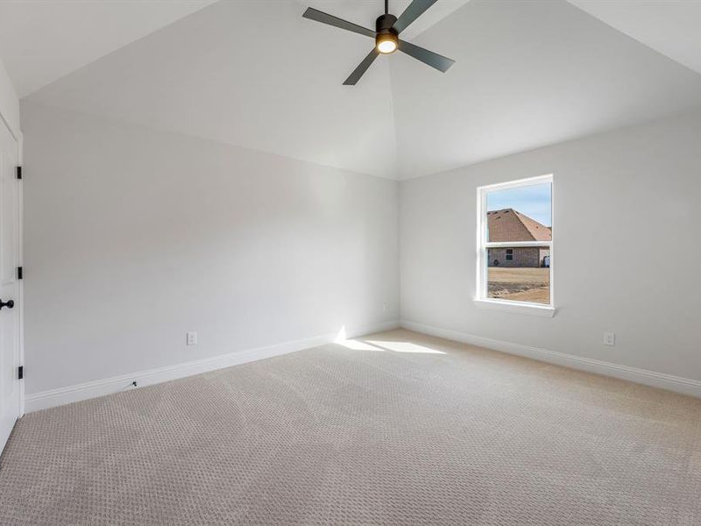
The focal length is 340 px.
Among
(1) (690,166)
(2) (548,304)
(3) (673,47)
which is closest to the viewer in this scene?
(3) (673,47)

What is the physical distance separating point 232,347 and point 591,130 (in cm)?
410

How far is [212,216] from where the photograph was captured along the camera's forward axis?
11.1ft

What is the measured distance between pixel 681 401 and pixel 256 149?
4.39 metres

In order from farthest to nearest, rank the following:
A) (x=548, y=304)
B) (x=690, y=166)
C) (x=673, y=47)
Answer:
1. (x=548, y=304)
2. (x=690, y=166)
3. (x=673, y=47)

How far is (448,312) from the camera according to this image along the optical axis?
4521 millimetres

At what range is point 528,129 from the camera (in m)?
3.36

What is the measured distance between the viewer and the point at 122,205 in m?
2.92

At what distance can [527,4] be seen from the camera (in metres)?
2.33

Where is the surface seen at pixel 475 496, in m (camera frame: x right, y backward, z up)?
(0.60, -1.61, -1.12)

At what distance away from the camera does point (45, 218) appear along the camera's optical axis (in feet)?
8.56

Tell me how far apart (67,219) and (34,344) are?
0.96m

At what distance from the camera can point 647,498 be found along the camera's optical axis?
158cm

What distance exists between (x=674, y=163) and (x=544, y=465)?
2.68 m

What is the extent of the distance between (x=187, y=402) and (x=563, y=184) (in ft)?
13.1

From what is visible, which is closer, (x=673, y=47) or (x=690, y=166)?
(x=673, y=47)

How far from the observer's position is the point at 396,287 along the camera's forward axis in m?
5.15

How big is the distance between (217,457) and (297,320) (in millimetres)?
2156

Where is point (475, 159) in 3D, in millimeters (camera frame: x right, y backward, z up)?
(1521, -4087, 1250)

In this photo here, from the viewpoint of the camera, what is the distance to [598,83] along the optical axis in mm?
2687

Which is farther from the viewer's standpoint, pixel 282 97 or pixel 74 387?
pixel 282 97

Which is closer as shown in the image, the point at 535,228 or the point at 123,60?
the point at 123,60

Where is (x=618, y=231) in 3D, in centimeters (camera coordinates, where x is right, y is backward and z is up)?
(245, -305, 29)
